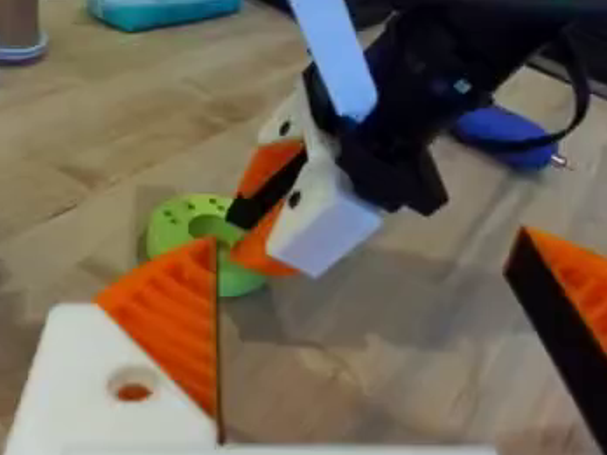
Operator: Say which is nearer to the lens: the spot at pixel 7,117 or the spot at pixel 454,405.
Robot: the spot at pixel 454,405
Operator: From the camera's point of view, is the spot at pixel 269,35 or the holder @ 7,14 farther away?
Robot: the spot at pixel 269,35
Operator: How far is the spot at pixel 330,75 from the holder @ 7,14 in millimetres?
Robot: 384 mm
Operator: The spot at pixel 354,14 and the spot at pixel 269,35: distance in millimetres?
Robot: 130 mm
Operator: I want the depth gap: how far behind the spot at pixel 330,75 is the spot at pixel 278,290 in millimetres?
Robot: 135 mm
Operator: What is the true 3D distance from the spot at pixel 426,408 to the spot at pixel 454,405 in millimetres?
Robot: 19 mm
Operator: How far off is the spot at pixel 426,408 from whoever took this picture in millimetres?
Robot: 380 mm
Operator: From where this photo was taken, how far away is the spot at pixel 354,14 in millimetres?
Robot: 843 mm
